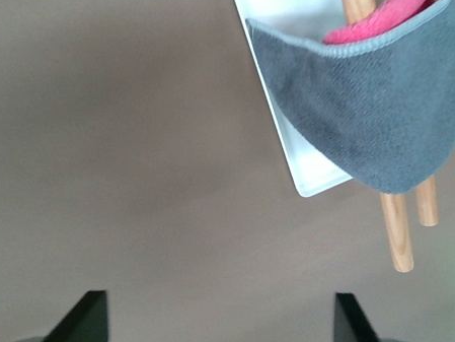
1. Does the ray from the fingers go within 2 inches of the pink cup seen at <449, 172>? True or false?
not visible
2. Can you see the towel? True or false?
true
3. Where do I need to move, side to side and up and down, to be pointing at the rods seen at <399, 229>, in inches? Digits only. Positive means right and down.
4.3, -0.1
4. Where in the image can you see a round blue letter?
no round blue letter visible
